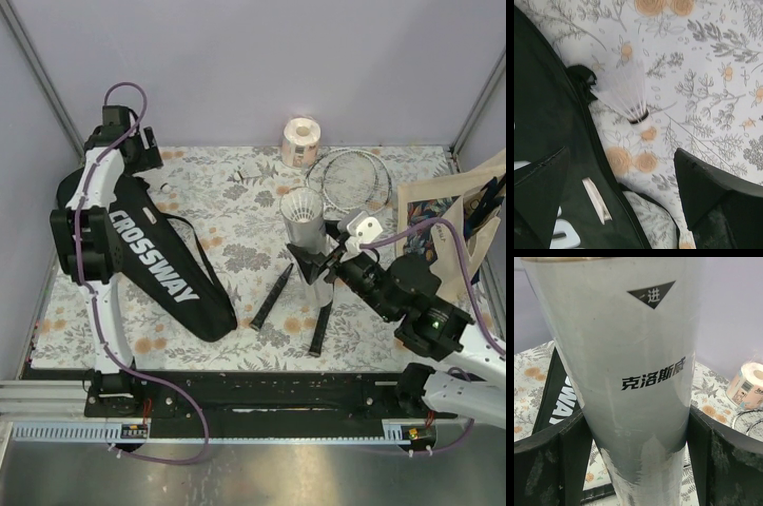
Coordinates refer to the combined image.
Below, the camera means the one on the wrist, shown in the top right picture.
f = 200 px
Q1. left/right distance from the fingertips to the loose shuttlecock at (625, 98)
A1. right by 0.4 centimetres

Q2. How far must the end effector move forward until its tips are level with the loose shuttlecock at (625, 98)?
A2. about 10.7 centimetres

